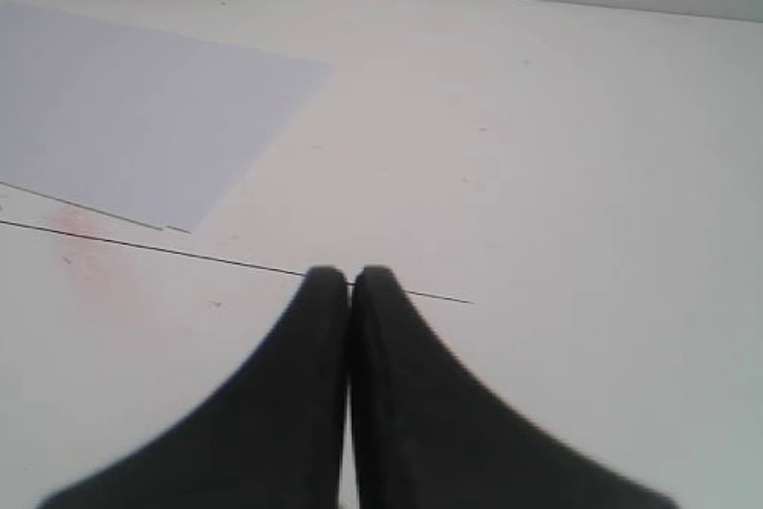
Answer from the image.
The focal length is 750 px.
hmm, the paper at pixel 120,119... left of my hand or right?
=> Left
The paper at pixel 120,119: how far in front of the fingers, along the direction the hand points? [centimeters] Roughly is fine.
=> 37 cm
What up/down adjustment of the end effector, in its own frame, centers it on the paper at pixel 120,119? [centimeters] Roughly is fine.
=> Down: 8 cm
